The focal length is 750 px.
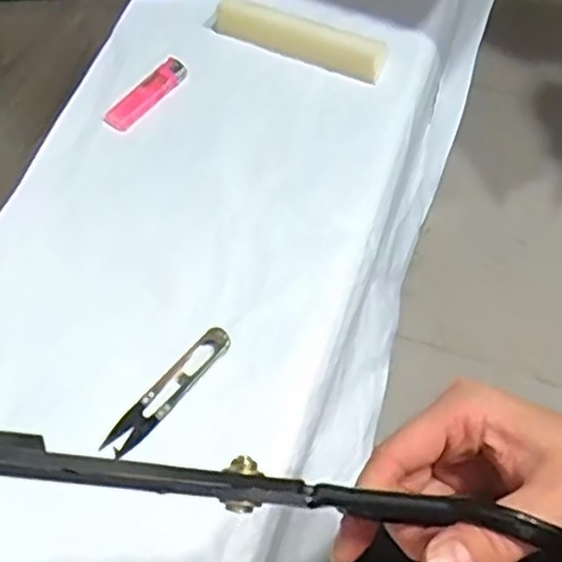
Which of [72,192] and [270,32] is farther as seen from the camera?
[270,32]

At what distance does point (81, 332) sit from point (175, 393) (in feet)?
0.26

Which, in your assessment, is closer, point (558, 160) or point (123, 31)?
point (123, 31)

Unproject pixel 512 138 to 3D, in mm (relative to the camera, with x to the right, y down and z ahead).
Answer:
(436, -269, 1410)

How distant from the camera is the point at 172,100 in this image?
612mm

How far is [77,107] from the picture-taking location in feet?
2.03

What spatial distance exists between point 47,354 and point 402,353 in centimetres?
82.8

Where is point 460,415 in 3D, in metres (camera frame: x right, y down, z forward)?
(0.074, 0.056, 0.312)

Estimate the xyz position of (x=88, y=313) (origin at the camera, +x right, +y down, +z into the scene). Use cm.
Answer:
(-13.2, 2.2, 51.6)

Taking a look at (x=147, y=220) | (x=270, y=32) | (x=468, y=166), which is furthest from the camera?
(x=468, y=166)

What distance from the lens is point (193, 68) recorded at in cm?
62.8

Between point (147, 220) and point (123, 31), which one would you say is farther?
point (123, 31)

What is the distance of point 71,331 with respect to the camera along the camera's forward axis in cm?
50.8

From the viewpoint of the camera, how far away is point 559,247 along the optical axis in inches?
53.53

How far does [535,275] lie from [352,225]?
2.928 ft

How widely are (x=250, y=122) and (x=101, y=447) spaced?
270 mm

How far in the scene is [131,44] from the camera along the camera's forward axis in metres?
0.66

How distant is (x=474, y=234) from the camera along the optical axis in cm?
136.9

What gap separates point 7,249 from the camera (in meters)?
0.54

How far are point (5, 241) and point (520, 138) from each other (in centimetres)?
111.4

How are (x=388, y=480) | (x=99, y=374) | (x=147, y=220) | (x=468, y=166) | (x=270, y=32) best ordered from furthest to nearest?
(x=468, y=166), (x=270, y=32), (x=147, y=220), (x=99, y=374), (x=388, y=480)

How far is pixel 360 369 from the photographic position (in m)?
0.52

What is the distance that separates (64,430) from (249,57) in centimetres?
33.9
